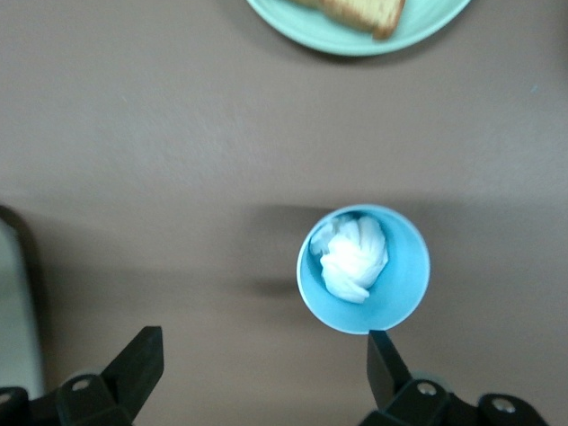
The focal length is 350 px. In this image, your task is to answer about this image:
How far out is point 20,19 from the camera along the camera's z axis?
27.2 centimetres

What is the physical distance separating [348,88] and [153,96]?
15.3cm

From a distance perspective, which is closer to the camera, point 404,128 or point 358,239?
point 358,239

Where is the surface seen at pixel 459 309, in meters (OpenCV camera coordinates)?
(0.147, 0.081, 0.287)

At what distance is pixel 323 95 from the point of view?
27.2 centimetres

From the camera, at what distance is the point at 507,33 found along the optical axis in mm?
265

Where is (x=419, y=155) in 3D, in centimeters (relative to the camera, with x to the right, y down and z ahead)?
(10.8, -4.5, 27.6)

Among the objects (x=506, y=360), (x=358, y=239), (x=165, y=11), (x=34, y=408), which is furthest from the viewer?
(x=506, y=360)

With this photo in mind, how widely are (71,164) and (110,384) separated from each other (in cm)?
22.6

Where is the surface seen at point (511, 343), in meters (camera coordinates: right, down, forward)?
(0.193, 0.111, 0.289)

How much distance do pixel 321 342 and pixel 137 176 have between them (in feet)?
0.67

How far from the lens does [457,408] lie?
0.10 m

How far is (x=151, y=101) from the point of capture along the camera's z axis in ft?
0.91

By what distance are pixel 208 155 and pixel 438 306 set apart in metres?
0.23

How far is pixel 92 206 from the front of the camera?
0.935 feet

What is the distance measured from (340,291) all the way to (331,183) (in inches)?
3.37

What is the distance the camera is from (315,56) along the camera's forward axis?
26.9 centimetres

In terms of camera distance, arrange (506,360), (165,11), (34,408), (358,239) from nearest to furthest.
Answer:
(34,408)
(358,239)
(165,11)
(506,360)

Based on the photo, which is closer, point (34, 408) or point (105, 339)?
point (34, 408)

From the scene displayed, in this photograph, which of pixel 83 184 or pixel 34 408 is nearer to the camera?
pixel 34 408

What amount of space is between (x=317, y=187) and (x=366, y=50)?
107mm

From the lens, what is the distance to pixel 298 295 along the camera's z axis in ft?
0.95

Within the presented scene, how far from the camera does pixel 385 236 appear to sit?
0.25 metres
